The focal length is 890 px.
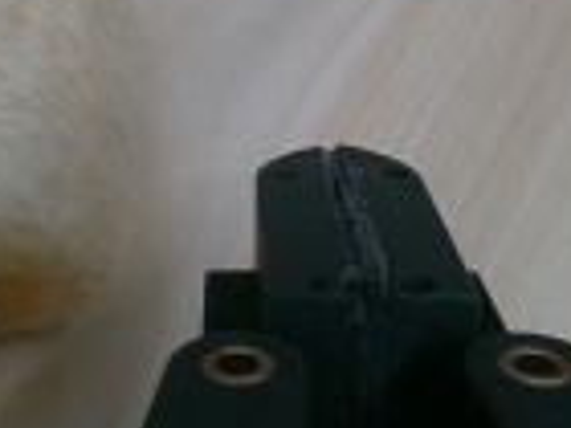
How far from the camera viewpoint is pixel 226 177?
159mm

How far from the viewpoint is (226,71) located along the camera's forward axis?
0.551ft

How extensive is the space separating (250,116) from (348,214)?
74mm

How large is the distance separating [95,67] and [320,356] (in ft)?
0.19

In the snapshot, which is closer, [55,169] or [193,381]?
[193,381]

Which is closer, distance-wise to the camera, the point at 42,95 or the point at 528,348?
the point at 528,348

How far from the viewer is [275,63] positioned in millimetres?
170

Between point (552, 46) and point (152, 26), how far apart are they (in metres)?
0.08

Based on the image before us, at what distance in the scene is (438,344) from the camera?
0.261 feet

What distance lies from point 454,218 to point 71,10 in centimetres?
7.8

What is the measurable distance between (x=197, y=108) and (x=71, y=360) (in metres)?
0.05

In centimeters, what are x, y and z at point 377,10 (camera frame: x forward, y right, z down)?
(17.6, 1.8, -4.1)

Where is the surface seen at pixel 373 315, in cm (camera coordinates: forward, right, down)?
(8.0, 0.8, 0.9)

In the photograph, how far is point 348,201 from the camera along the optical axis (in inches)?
3.78

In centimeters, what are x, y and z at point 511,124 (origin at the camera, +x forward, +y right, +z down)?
(16.9, 4.3, -1.7)

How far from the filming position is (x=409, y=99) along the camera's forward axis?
16.9 cm

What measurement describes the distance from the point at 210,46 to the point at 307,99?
0.02 meters

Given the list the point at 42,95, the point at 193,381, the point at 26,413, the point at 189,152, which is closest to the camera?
the point at 193,381

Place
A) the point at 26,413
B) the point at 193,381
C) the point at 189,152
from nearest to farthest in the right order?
the point at 193,381 → the point at 26,413 → the point at 189,152

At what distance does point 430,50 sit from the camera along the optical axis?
17.4 centimetres

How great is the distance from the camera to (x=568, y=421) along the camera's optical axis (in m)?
0.07

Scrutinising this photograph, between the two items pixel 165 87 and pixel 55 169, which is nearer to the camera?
pixel 55 169

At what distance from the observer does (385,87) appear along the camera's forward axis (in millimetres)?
169
